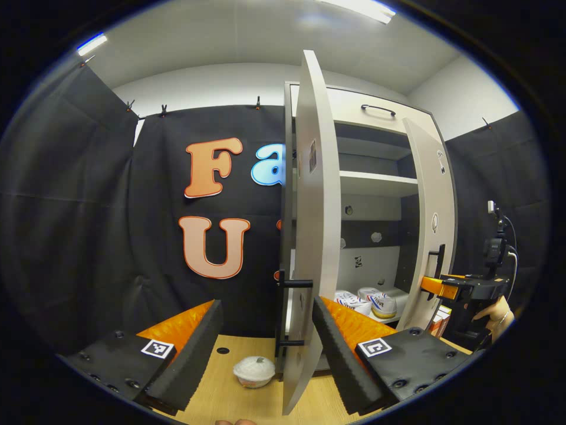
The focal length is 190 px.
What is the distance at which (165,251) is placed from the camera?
69.6 cm

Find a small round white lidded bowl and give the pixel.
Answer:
(254, 370)

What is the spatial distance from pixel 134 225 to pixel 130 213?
6.0cm

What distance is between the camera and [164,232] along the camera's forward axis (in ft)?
2.309

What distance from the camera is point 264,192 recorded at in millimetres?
752

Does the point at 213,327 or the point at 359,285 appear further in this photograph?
the point at 359,285

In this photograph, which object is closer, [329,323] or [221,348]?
[329,323]

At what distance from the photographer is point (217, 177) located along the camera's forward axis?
2.437 ft

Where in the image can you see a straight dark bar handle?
(280, 313)

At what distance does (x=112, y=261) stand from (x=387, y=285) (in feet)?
3.647

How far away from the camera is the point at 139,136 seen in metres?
0.666

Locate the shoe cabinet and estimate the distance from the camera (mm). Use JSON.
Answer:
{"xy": [360, 112], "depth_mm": 440}

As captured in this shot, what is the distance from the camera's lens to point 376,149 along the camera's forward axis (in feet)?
2.026

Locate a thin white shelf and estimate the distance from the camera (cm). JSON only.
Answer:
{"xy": [378, 183], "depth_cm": 50.5}

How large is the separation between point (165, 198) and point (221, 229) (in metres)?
0.304

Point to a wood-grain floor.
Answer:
[224,395]

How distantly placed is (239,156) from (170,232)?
48.4cm

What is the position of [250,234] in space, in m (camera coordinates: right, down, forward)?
(-0.129, 0.100, 0.737)

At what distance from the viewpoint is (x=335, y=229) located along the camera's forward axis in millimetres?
153

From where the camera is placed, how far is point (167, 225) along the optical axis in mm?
707

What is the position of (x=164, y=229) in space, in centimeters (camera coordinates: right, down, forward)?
(-51.3, 8.7, 70.4)

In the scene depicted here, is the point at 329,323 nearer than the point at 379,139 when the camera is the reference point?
Yes
